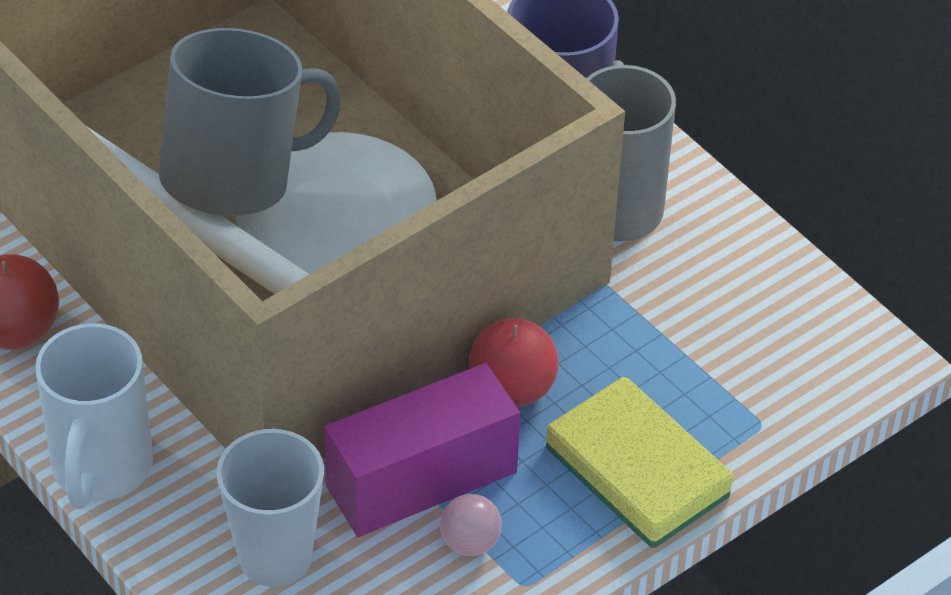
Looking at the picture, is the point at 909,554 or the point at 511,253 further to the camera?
the point at 909,554

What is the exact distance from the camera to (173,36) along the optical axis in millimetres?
2008

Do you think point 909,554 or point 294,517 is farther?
point 909,554

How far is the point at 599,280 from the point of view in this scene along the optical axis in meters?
1.856

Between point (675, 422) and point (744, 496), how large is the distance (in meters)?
0.066

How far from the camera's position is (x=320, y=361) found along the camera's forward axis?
168.3 centimetres

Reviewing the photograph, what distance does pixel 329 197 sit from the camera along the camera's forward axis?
75.10 inches

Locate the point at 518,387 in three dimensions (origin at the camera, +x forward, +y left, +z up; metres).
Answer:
(1.756, -0.029, -0.060)

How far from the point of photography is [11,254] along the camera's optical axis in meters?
1.803

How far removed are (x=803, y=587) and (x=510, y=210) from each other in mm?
1064

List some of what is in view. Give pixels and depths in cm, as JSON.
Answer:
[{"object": "mug", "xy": [99, 430], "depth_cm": 167.7}]

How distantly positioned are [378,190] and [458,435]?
28.2cm

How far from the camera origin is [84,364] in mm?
1725

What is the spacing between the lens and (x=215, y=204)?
1.811 meters

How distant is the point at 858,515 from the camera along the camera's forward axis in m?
2.523

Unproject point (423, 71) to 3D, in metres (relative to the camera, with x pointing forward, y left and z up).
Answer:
(1.909, 0.037, 0.164)

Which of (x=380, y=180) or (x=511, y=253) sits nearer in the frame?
(x=511, y=253)

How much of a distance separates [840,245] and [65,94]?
734 millimetres
